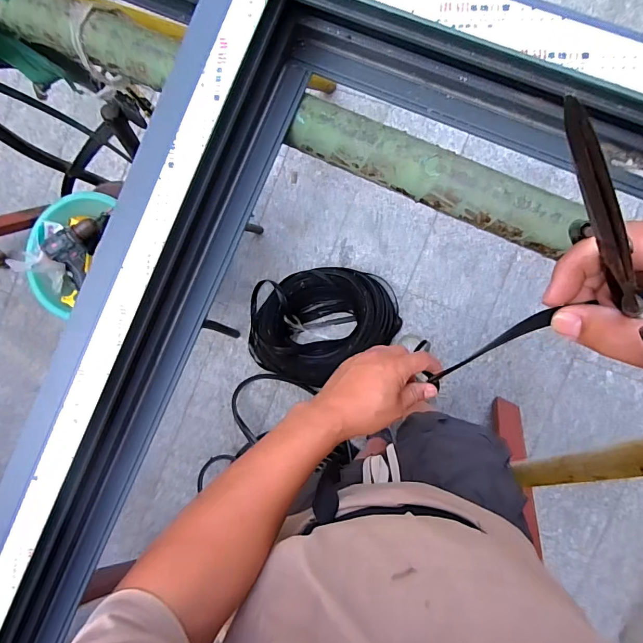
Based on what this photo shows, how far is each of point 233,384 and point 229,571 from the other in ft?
3.902

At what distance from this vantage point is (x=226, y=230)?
381mm

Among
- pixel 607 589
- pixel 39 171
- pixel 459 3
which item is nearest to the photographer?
pixel 459 3

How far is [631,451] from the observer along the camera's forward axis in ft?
1.881

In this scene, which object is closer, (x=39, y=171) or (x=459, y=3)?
(x=459, y=3)

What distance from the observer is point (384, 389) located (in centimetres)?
44.9

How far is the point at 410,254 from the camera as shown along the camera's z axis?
142.7cm

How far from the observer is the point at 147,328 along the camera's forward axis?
340 mm

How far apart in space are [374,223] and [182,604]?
51.33 inches

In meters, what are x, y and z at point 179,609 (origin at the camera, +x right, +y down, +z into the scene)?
(-0.109, 0.221, 0.312)

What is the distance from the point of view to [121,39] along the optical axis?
0.399 m

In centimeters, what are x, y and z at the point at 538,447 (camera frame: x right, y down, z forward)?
(70.9, 41.0, 132.6)

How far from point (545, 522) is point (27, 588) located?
1.481 metres

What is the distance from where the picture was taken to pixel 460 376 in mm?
1384

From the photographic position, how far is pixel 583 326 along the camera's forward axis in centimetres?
23.7

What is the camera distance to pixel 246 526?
14.33 inches

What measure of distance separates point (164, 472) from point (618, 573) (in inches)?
62.90

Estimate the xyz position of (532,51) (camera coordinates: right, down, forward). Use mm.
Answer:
(141, -180, 271)

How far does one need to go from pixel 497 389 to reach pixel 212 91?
52.10 inches

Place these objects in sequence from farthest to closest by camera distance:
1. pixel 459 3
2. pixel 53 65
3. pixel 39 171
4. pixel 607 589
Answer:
pixel 39 171 > pixel 607 589 > pixel 53 65 > pixel 459 3

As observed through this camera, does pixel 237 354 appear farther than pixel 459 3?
Yes

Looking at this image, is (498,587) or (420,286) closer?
(498,587)

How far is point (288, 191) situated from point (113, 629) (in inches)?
55.51
